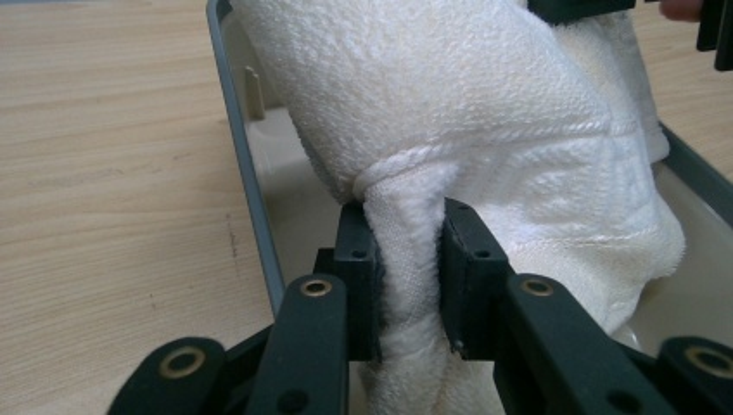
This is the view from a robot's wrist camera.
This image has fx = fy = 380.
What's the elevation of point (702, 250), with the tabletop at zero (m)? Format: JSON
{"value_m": 0.065}
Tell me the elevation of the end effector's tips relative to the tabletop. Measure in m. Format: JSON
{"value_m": 0.097}
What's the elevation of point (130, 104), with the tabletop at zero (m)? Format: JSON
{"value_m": 0.000}
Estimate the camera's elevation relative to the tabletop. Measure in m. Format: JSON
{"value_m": 0.191}
